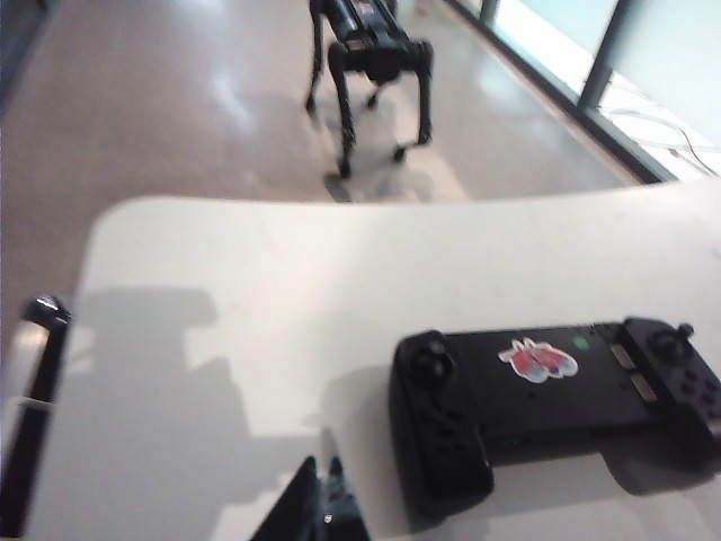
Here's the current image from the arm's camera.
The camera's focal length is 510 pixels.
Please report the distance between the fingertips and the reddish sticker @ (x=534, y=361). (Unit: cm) 27.4 cm
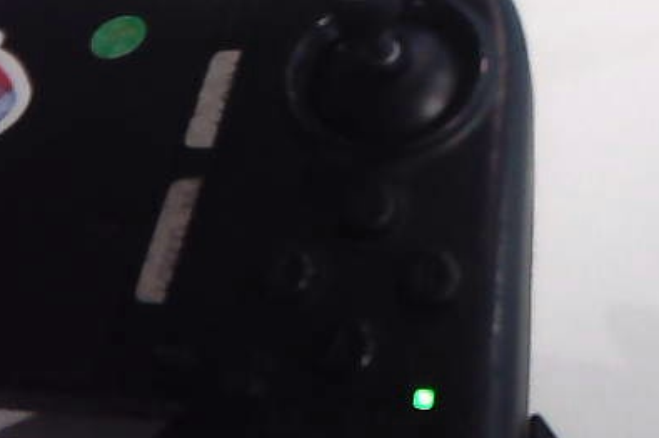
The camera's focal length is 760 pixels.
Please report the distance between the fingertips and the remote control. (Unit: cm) 3.8 cm
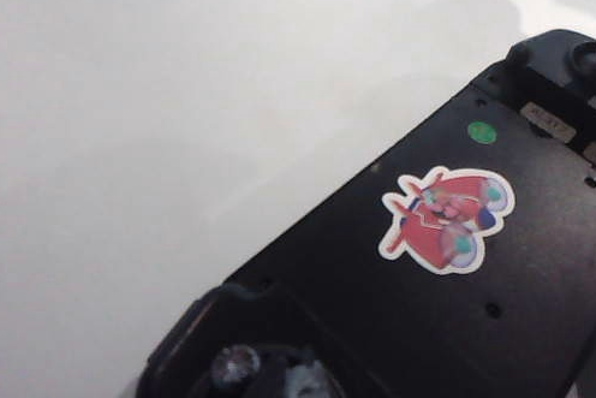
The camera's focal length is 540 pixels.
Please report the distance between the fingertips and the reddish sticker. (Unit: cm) 8.2 cm
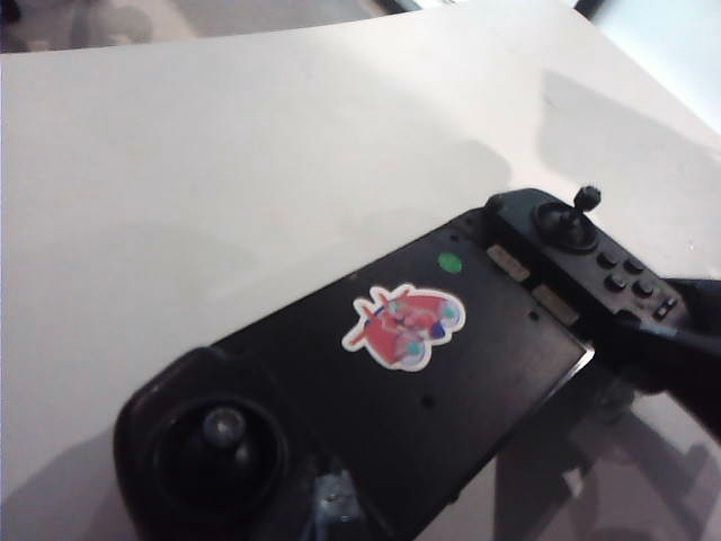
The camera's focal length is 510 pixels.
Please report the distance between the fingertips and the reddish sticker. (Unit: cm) 9.4 cm
